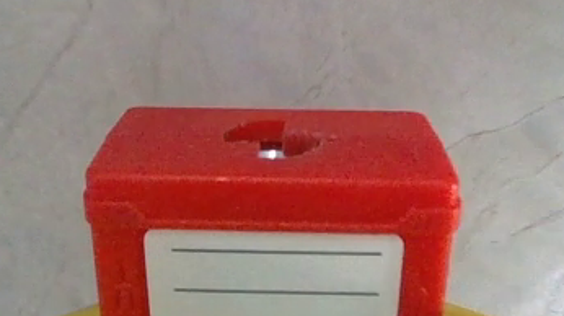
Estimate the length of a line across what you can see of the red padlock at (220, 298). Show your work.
Real size ≈ 3.7 cm
Edge pixels: (100, 298), (442, 298)
Apparent size = 442 - 100 = 342 px
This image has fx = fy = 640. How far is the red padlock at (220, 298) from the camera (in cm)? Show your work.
Depth = focal length · real size / apparent size = 640 · 3.7 / 342 = 6.9 cm
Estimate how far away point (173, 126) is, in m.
0.08
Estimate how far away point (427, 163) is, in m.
0.07
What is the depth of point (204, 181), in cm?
6.4
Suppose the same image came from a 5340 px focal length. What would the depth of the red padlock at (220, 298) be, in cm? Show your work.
Depth = focal length · real size / apparent size = 5340 · 3.7 / 342 = 57.8 cm
